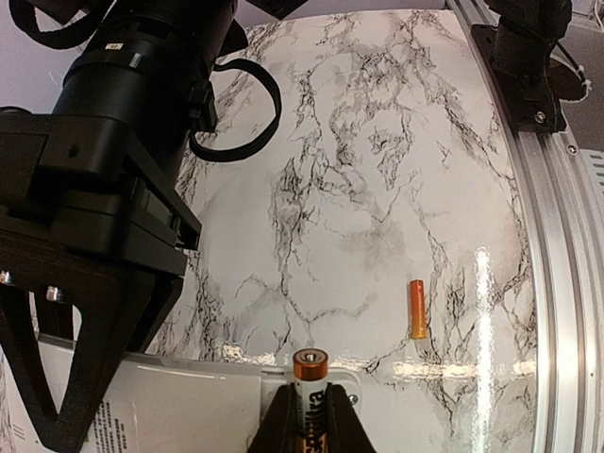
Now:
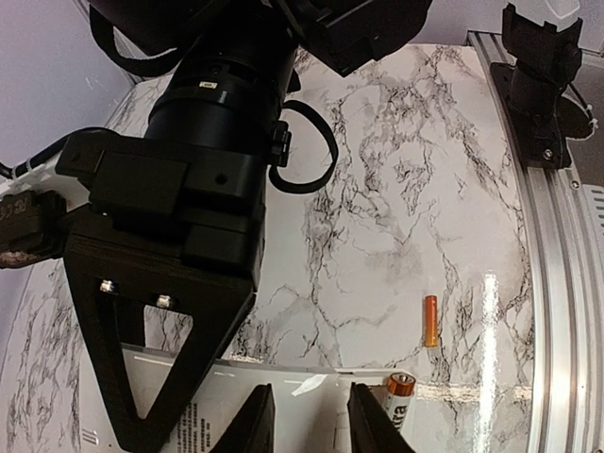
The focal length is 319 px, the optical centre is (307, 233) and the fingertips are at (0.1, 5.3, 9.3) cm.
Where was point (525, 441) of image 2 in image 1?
[530, 439]
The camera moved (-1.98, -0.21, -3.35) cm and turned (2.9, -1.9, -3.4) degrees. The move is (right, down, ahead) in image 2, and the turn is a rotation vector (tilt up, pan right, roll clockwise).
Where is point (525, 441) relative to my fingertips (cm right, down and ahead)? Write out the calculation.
Same point in image 1: (530, 439)
Lens distortion: noticeable, but triangulation still works here
Corrected for the turn = (530, 439) rotated by (-2.9, 1.9, 3.4) degrees = (541, 482)
Disparity in y = 482 - 441 = 41 px
Pixels from centre = 482 - 233 = 249 px
Depth = (focal length · move down - pixels from centre · move ahead) / disparity = (319 · (-0.21) - 249 · (-3.35)) / 41 = (-66.99 - (-834.15)) / 41 = 767.16 / 41 = 18.7 cm
Right of the camera ≈ 18.5 cm
Down from the camera ≈ 17.7 cm
From the fingertips = (right, down, depth) - fingertips = (18.5, 17.7, 18.7) - (0.1, 5.3, 9.3) = (18.4, 12.4, 9.4) cm
Would closing now pinch that exact spot? no
